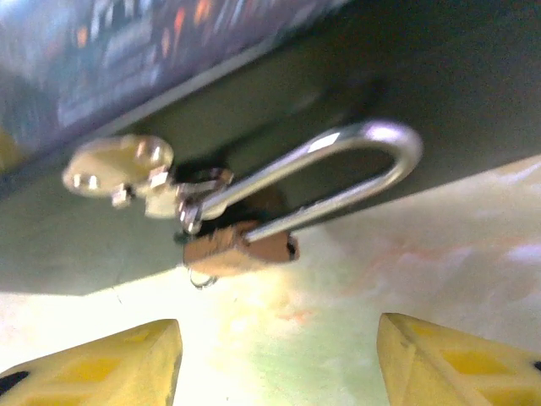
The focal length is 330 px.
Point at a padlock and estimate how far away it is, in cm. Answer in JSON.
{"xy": [241, 247], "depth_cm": 9.4}
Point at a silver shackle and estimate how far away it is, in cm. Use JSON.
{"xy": [347, 165], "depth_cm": 7.8}
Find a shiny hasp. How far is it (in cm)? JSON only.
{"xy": [118, 165], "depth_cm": 6.0}
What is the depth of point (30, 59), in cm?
7.0
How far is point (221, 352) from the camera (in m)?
0.12
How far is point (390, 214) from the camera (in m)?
0.11
